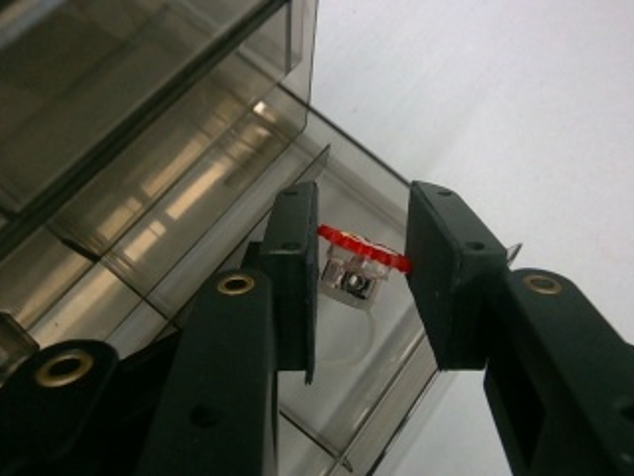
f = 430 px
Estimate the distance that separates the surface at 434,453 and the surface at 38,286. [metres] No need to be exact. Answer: 0.12 metres
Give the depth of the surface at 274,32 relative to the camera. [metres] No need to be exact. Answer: 0.10 metres
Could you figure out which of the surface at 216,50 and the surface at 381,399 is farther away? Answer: the surface at 381,399
